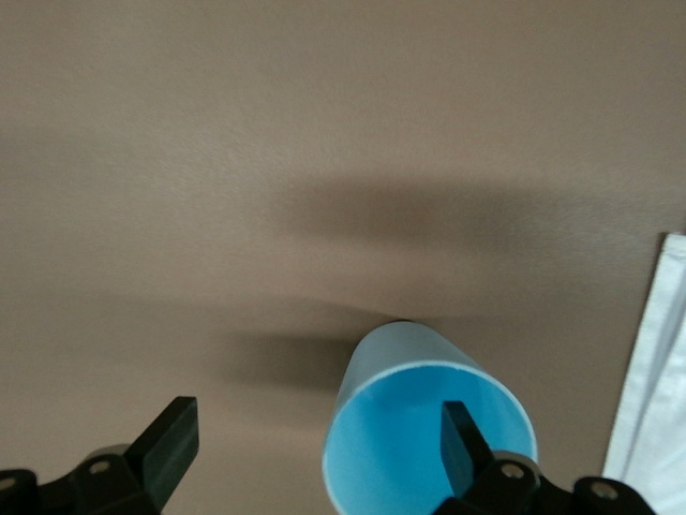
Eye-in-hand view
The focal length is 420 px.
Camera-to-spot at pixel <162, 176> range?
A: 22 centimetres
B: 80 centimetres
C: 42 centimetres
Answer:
A
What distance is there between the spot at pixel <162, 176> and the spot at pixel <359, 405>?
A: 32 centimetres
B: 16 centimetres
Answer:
B
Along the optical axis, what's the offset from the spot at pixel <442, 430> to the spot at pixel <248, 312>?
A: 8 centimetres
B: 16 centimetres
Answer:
A
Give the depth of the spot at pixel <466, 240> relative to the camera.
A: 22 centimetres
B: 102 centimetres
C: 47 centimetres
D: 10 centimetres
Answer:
A
